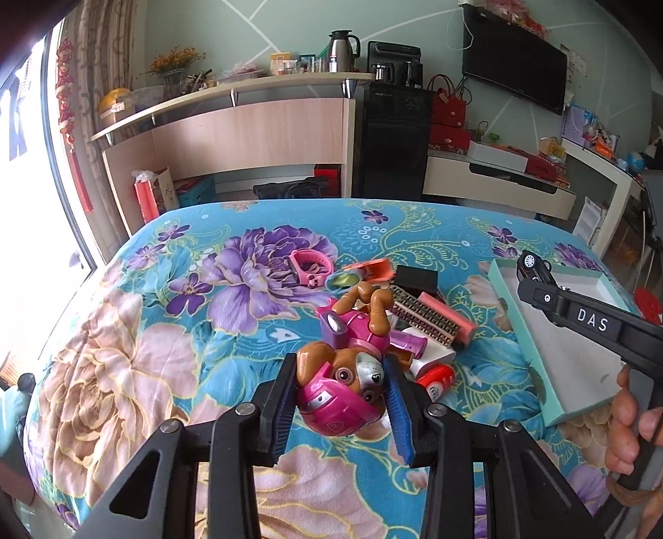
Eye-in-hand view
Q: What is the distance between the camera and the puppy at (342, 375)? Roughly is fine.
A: 4 inches
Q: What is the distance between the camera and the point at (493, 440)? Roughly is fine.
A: 2 inches
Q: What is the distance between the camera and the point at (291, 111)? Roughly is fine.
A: 47 inches
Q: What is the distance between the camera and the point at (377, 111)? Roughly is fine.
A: 42 inches
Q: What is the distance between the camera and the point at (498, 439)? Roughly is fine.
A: 2 inches
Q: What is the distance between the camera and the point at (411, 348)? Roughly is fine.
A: 8 inches
